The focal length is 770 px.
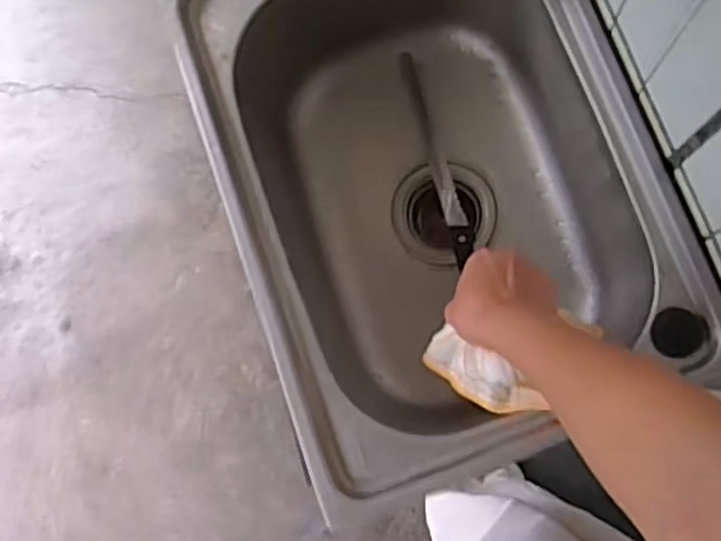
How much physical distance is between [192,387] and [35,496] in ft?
1.026

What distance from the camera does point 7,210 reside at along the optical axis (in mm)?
1523

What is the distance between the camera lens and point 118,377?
144.6 centimetres

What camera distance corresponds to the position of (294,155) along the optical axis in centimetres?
81.2

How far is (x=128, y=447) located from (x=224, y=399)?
180mm

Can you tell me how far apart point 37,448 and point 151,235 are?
405mm

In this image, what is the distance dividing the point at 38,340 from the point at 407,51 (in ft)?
3.115

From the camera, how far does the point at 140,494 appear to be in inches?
55.94

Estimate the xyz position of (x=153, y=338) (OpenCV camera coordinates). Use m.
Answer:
(-0.354, 0.114, 1.442)

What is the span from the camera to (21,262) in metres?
1.491

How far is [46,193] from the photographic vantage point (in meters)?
1.526

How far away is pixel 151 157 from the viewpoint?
4.907 feet

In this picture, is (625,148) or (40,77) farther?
(40,77)

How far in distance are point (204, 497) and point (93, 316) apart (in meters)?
0.376

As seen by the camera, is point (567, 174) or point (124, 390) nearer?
point (567, 174)

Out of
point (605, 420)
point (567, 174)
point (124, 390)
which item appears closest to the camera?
point (605, 420)

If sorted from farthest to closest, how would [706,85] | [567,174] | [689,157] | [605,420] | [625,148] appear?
[567,174] → [625,148] → [689,157] → [706,85] → [605,420]

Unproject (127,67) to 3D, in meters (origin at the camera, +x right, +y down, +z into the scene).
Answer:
(-0.439, -0.395, 1.542)

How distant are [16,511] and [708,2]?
1.386m

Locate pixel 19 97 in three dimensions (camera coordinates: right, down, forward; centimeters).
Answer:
(-63.6, -33.4, 155.5)

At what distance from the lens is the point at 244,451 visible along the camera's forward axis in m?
1.400

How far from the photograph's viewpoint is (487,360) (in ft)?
1.897

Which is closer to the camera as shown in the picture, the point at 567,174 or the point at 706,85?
the point at 706,85
